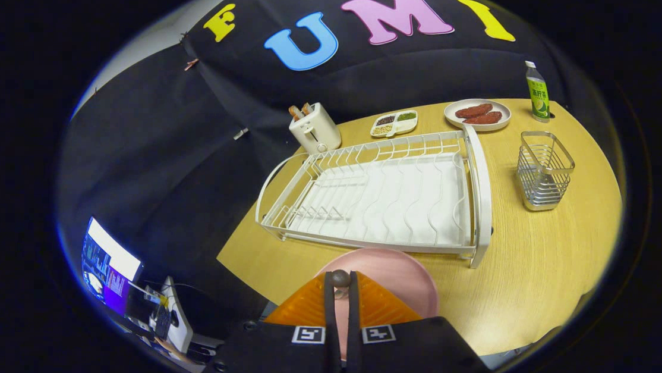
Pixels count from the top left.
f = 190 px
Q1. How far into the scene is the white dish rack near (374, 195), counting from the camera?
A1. Looks like 387 millimetres.

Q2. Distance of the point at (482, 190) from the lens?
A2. 137 millimetres, roughly.

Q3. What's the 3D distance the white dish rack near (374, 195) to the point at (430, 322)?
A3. About 337 millimetres, straight-line.

